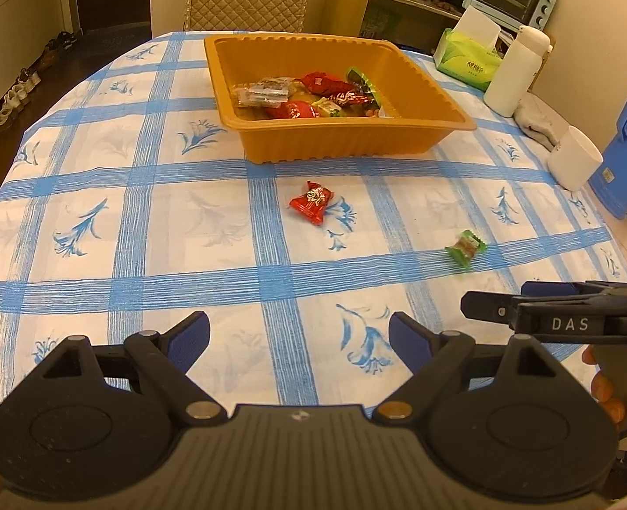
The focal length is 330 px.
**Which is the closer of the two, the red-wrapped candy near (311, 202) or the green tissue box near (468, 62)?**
the red-wrapped candy

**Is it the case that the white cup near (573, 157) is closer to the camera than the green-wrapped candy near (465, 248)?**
no

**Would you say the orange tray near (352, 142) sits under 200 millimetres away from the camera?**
no

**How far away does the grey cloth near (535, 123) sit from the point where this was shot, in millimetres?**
472 millimetres.

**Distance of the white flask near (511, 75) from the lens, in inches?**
About 17.5 inches.

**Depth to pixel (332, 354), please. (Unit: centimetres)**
About 22.3 centimetres.

